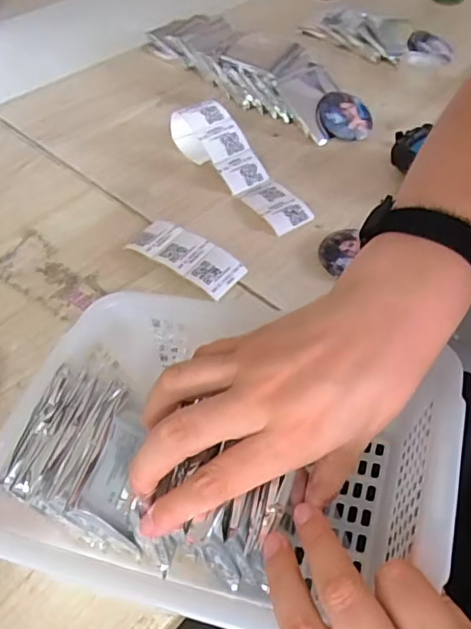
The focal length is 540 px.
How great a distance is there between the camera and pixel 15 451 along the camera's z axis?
33.1 centimetres

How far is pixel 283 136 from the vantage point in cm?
69.5

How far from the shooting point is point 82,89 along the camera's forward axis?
760 millimetres

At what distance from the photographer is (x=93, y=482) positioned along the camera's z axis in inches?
13.32

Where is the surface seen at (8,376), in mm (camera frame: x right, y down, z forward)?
(-186, 55, 468)

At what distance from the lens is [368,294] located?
28.9 centimetres

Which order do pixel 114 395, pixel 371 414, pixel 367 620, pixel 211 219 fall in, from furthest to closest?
pixel 211 219 → pixel 114 395 → pixel 371 414 → pixel 367 620

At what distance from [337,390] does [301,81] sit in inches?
21.32

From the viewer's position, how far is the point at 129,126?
71.2 cm

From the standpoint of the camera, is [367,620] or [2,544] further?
[2,544]

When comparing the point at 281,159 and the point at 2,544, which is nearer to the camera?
the point at 2,544

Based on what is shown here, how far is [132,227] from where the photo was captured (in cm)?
58.6

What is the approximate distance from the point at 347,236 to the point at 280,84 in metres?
0.245

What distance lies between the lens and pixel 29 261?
54.6 centimetres

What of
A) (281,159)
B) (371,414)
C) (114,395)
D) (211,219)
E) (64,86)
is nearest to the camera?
(371,414)

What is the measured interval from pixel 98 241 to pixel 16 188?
138 millimetres

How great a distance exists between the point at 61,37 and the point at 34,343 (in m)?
0.612

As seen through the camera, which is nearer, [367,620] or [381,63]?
[367,620]

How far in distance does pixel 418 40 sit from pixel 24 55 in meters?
0.608

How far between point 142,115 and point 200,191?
174 mm

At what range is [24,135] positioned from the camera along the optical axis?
69.6 cm

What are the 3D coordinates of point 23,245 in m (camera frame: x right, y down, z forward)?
(-0.205, -0.064, 0.561)

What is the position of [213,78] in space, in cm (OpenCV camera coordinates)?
(-2.3, -30.9, 75.9)
